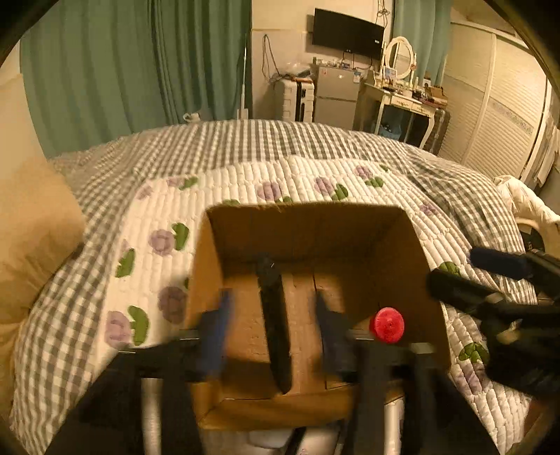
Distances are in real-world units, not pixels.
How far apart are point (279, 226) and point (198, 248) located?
0.089 metres

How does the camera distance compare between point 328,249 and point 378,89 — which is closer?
point 328,249

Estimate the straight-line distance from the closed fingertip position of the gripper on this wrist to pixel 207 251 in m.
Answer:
0.094

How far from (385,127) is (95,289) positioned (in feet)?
8.105

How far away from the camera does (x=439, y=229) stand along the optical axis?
0.916 feet

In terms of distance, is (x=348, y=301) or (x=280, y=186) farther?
(x=280, y=186)

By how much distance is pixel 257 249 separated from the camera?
0.258 meters

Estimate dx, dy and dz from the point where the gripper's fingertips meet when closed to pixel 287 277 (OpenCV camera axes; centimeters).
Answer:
(2.0, 1.4, 14.5)

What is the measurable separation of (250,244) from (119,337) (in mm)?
188

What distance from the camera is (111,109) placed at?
2.918 feet

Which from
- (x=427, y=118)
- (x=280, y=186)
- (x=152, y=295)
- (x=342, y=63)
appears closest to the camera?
(x=152, y=295)

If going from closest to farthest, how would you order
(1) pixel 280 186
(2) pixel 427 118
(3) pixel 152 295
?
1. (3) pixel 152 295
2. (1) pixel 280 186
3. (2) pixel 427 118

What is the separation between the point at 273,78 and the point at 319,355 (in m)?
2.223

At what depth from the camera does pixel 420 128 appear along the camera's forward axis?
1.742m

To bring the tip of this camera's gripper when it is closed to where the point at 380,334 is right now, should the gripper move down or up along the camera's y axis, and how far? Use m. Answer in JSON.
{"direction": "down", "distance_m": 0.053}

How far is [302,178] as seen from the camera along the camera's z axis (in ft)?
1.244

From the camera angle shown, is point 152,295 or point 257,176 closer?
point 152,295

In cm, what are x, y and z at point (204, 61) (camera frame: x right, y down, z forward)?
(-64.6, -172.5, 148.4)

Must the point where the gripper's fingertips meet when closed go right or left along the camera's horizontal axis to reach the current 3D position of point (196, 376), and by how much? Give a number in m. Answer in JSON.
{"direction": "left", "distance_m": 0.027}

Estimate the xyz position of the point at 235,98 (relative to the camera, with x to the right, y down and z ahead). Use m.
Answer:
(-0.365, -1.419, 1.820)

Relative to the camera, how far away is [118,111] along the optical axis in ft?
3.166

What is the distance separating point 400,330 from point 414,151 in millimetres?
579

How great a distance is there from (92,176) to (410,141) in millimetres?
2809

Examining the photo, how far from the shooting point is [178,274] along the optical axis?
26.3cm

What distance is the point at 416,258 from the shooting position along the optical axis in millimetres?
189

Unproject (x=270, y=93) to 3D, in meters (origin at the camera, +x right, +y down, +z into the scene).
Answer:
(-0.012, -1.439, 1.781)

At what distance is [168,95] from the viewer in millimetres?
1617
